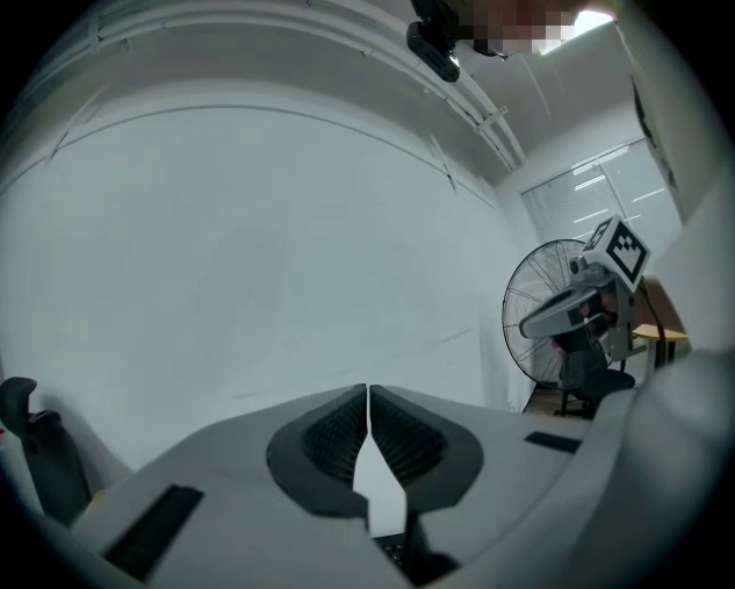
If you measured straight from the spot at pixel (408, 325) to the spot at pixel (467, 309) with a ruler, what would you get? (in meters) Looks like 0.444m.
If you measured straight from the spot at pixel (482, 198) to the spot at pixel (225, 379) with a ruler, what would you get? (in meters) Looks like 2.227m.
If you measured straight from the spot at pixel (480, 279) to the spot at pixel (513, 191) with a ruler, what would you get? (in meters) Looks like 1.917m.
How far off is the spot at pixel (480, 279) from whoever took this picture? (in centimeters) 100.3cm or so.
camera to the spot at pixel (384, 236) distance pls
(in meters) 0.655m.
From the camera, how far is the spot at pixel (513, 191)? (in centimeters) It's about 172.9cm away.
